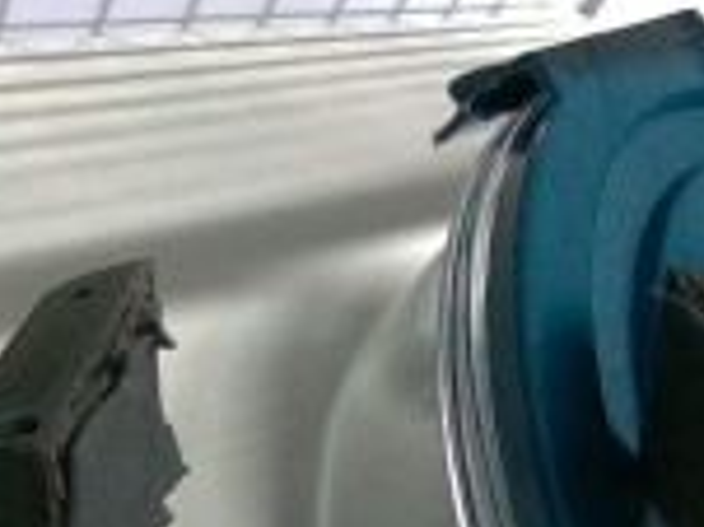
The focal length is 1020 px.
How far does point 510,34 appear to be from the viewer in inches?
13.22

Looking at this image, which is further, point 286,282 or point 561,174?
point 286,282

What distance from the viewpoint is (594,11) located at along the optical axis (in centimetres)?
37.7

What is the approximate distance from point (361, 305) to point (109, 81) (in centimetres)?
7.6

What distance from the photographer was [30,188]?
192 mm

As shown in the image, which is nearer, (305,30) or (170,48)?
(170,48)

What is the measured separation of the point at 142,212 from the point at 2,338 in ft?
0.148

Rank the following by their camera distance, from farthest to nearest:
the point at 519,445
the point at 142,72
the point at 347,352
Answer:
the point at 142,72 > the point at 347,352 > the point at 519,445

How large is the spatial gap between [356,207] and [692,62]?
0.088m

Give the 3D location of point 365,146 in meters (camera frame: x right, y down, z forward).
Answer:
(0.003, -0.028, 0.252)

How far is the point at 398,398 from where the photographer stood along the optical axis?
198 millimetres

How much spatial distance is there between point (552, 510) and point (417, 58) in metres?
0.224

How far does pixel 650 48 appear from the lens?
160 mm

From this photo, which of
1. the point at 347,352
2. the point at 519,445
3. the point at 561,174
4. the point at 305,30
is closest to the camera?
the point at 519,445

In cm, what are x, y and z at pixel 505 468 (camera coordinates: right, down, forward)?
(1.4, 1.9, 9.1)

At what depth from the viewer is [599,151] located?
127 millimetres

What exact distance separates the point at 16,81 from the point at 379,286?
8.8 centimetres

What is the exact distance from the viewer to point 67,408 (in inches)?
2.94

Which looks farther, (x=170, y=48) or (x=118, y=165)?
(x=170, y=48)

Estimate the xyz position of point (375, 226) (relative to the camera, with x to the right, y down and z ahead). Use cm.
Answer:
(0.5, -0.8, 23.2)

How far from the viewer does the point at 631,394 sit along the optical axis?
103 millimetres

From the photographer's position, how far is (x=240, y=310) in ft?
0.638

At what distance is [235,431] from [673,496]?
97 mm
